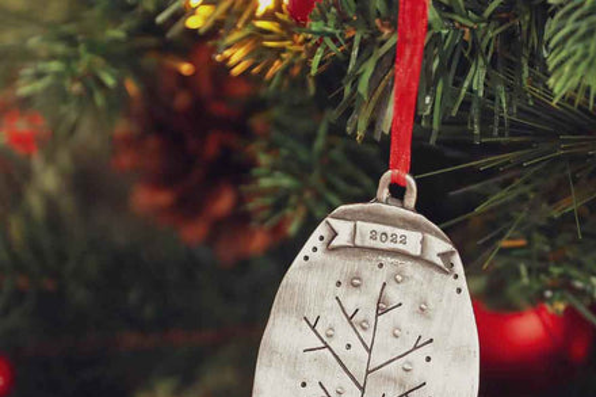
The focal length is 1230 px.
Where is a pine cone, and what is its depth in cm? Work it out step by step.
Pixel: (195, 156)
Edge pixels: (171, 61), (222, 262)
Span in the image = sqrt((222 - 171)^2 + (262 - 61)^2) = 207 px
True span: about 7.4 cm
Depth = focal length * true span / span in the image = 1230 * 7.4 / 207 = 44.0 cm
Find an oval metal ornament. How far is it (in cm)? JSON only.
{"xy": [363, 385], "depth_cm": 35.9}
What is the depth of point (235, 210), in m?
0.442
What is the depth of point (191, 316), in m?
0.467
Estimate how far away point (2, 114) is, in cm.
45.3
